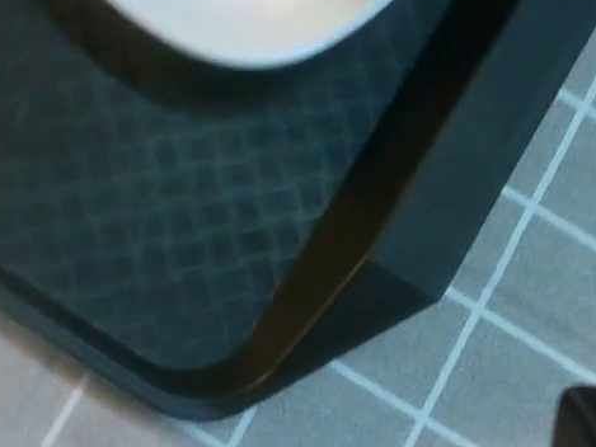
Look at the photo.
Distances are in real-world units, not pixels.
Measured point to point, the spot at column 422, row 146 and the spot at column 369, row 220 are 28 millimeters apart.
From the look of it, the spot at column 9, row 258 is 333 millimeters from the camera.
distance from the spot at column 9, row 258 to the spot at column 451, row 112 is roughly 140 millimeters
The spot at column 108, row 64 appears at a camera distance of 349 millimeters.
